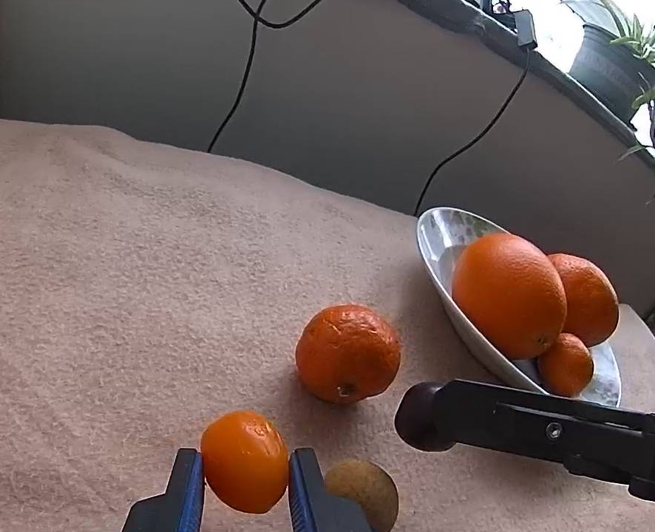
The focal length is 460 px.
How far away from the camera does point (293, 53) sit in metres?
0.392

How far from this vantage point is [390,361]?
170 millimetres

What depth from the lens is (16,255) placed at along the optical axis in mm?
163

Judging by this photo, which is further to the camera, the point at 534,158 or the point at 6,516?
the point at 534,158

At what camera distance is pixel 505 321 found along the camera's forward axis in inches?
8.65

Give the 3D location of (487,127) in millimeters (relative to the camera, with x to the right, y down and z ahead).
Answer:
(183, -160, 477)

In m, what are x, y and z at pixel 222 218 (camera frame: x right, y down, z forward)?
(-0.056, -0.027, 0.244)

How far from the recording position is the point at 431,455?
0.181 metres

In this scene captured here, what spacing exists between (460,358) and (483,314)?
31 millimetres

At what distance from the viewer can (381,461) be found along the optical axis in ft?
0.551

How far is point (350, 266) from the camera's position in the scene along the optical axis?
26.2cm

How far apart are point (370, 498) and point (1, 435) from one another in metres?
0.119

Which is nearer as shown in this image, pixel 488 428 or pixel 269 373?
pixel 488 428

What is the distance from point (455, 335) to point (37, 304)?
217 mm

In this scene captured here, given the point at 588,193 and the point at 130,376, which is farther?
the point at 588,193

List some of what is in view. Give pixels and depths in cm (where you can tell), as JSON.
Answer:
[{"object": "flowered plate", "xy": [440, 257]}, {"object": "small smooth orange citrus fruit", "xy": [245, 462], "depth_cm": 10.6}, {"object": "brownish-yellow round fruit", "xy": [364, 493]}]

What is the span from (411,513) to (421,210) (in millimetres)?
413

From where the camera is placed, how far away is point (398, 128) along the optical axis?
1.509 ft
